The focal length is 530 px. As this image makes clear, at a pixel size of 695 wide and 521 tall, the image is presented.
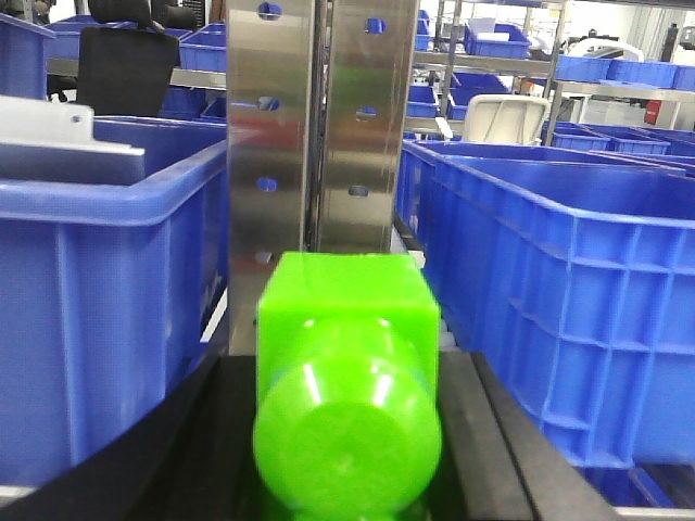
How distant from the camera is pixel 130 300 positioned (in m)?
0.265

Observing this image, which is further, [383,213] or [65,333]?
[383,213]

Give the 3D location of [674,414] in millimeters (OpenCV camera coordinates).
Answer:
(213, 111, 339)

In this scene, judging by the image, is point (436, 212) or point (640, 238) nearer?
point (640, 238)

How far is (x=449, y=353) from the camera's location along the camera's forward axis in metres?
0.110

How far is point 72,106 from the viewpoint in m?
0.256

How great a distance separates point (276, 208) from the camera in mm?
329

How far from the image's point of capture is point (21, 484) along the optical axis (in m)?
0.286

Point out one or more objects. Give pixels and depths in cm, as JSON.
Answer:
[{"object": "bright green block", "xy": [348, 327], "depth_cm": 9.0}]

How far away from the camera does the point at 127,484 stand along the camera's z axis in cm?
7.1

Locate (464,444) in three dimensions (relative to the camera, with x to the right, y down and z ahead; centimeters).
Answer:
(2.0, 3.2, 8.4)

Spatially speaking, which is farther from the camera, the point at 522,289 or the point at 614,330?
the point at 522,289

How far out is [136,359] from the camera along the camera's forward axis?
0.920 feet

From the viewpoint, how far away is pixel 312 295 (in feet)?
0.303

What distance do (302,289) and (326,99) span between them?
9.27 inches

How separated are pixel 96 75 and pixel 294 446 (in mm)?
2341

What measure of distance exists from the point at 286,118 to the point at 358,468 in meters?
0.253

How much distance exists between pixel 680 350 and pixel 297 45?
28.5cm
